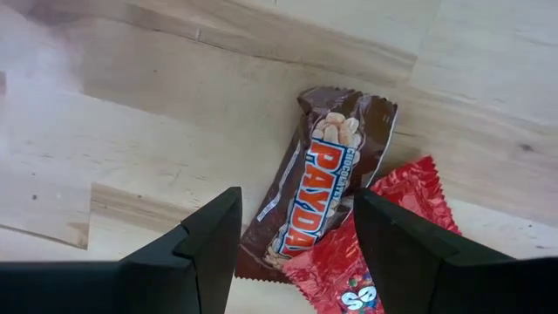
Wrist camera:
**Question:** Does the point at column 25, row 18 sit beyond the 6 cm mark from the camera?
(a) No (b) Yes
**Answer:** (b)

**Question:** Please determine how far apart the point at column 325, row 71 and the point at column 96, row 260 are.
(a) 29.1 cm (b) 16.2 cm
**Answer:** (b)

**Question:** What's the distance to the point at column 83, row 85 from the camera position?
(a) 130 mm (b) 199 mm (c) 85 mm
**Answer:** (a)

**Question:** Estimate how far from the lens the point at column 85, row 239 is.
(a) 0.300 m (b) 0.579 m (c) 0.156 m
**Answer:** (c)

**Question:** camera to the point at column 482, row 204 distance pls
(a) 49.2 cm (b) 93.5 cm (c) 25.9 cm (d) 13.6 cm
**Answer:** (d)

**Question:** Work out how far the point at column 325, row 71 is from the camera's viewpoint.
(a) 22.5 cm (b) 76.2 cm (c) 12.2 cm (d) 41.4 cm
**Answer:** (c)

